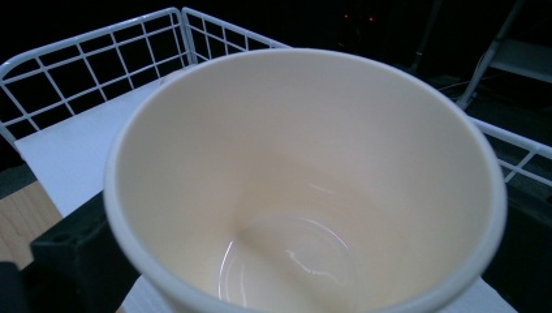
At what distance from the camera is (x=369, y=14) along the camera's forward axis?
1546 mm

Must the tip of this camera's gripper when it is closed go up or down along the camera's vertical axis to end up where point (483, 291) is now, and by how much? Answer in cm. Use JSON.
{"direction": "down", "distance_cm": 5.2}

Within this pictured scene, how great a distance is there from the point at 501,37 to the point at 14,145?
1.73 meters

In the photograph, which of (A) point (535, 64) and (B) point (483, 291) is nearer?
(B) point (483, 291)

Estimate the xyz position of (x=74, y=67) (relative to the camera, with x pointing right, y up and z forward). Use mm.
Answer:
(-896, 404, 1256)

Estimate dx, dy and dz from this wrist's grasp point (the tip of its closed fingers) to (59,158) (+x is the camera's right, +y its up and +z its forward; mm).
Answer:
(-150, 7, 71)

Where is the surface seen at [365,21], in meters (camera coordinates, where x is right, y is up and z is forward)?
(0.506, 0.760, 1.575)

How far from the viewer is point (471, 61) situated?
165.6 centimetres

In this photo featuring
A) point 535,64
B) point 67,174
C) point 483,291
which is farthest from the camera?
point 535,64

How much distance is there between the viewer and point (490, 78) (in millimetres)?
1599

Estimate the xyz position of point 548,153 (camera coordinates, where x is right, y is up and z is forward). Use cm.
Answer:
(11.8, 0.2, 12.1)

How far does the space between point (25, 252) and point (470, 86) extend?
71.26 inches

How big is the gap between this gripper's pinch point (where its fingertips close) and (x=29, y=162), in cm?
18.1

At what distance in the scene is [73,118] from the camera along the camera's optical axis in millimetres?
214

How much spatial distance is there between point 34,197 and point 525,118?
79.83 inches

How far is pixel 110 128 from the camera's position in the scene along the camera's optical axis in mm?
205

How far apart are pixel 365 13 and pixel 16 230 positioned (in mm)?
1697

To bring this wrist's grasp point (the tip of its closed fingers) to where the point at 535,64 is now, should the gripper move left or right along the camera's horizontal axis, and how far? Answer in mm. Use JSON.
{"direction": "right", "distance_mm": 1202}

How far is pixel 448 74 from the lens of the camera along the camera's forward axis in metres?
1.75

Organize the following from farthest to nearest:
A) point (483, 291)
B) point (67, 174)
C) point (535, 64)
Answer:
point (535, 64), point (67, 174), point (483, 291)

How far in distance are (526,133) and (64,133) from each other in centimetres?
186.9

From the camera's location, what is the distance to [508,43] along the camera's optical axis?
4.421ft

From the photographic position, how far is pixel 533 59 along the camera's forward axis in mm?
1309

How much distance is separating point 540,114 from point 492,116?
0.27m

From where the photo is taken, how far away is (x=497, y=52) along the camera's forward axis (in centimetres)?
136.2
